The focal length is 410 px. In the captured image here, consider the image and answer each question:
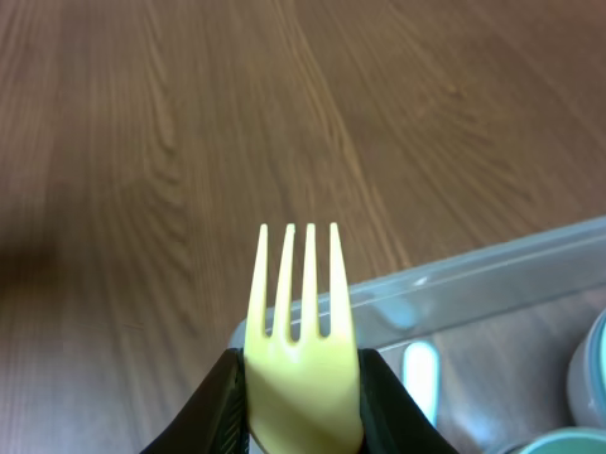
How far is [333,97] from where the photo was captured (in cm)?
41.3

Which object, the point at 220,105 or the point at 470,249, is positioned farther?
the point at 220,105

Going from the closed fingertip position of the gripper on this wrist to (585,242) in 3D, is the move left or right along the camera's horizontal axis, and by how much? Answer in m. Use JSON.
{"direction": "right", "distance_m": 0.150}

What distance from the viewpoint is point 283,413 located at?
8.3 cm

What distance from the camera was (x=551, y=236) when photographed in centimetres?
21.0

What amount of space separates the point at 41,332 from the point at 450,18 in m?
0.515

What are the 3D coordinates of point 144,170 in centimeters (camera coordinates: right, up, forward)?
(-14.6, 5.2, 37.7)

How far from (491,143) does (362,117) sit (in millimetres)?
120

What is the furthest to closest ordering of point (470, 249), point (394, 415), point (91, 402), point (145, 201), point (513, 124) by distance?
point (513, 124) → point (145, 201) → point (470, 249) → point (91, 402) → point (394, 415)

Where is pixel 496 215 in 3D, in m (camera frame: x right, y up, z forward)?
(0.158, 0.010, 0.334)

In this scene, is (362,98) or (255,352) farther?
(362,98)

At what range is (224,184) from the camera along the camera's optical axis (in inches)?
14.31

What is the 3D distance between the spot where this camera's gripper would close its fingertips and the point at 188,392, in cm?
21.1

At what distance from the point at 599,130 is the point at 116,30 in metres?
0.533

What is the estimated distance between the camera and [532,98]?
0.398m

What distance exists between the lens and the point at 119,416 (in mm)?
270

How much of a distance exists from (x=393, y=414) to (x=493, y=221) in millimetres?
304

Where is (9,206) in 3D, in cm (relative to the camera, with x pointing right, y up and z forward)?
(-26.3, 1.9, 36.4)

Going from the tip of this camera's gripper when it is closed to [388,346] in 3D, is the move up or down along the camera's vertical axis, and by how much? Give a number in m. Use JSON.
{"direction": "down", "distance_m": 0.048}

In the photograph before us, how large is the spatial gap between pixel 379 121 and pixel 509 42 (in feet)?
0.626

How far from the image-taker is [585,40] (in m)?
0.440

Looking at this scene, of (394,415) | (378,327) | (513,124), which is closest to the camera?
(394,415)

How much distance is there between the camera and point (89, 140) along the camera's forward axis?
0.400 metres

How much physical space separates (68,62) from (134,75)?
8.8cm

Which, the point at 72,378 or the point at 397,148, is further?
the point at 397,148

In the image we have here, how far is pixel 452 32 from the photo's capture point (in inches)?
18.00

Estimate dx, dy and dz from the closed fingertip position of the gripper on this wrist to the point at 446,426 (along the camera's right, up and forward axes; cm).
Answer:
(9.1, -9.2, 16.3)
